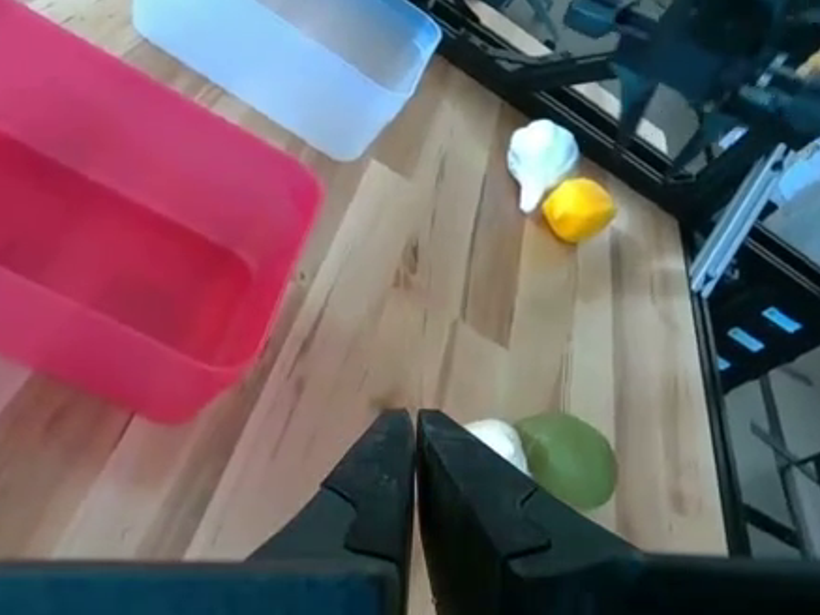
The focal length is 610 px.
Input: In a y-up frame laid over the photo, is the y component of the offset vector from the yellow lemon @ (577, 209) toward the green fruit @ (569, 452) positive or negative?
Output: Negative.
Input: Would swinging the camera left bring the yellow lemon @ (577, 209) closer to the middle of the image?
Output: No.
Input: In a nearest-first ordering of the yellow lemon @ (577, 209) and the green fruit @ (569, 452) by distance from the camera, would placing the green fruit @ (569, 452) first be wrong or correct?
Output: Correct.
Input: If the true camera distance of the yellow lemon @ (577, 209) were mistakenly recorded as the distance of the green fruit @ (569, 452), would the recorded value for the green fruit @ (569, 452) be too high or too low?
Output: Too high.
